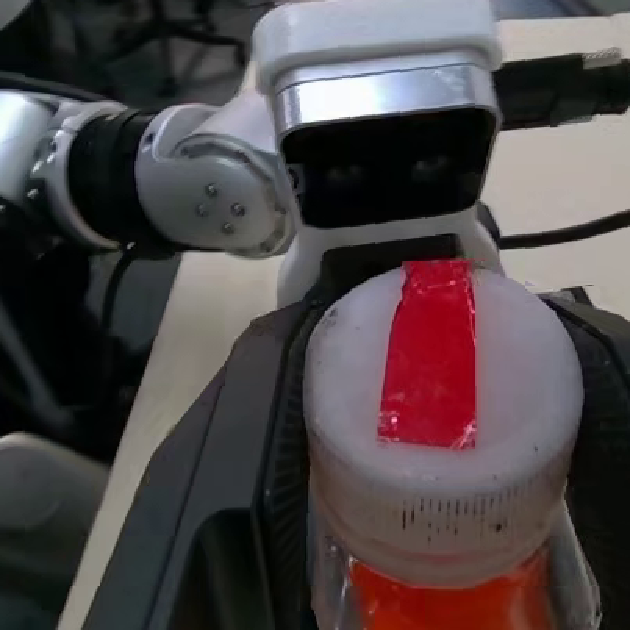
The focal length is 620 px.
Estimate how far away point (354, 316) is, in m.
0.083
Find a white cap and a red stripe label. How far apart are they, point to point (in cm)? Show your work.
White cap: pixel (435, 518), depth ≈ 6.9 cm
Red stripe label: pixel (429, 386), depth ≈ 7.3 cm
Difference across the image ≈ 1.4 cm
Depth difference = 7.3 − 6.9 = 0.4 cm
Straight-line distance = √(difference across the image² + depth difference²) = √(1.4² + 0.4²) = 1.5 cm
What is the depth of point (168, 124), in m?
0.238
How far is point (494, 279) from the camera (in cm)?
8.7
